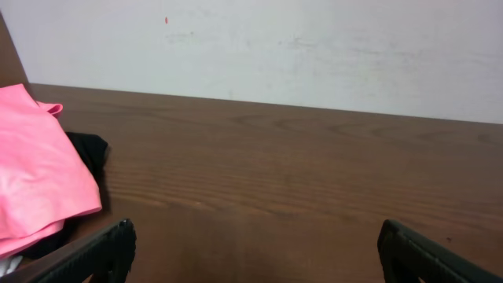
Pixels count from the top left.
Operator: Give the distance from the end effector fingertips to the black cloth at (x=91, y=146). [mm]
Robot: 346 mm
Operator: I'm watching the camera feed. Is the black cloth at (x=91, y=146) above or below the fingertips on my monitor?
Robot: above
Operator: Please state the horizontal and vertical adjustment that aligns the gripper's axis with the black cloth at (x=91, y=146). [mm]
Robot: left 227 mm, down 90 mm
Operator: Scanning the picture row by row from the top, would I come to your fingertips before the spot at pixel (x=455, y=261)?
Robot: yes
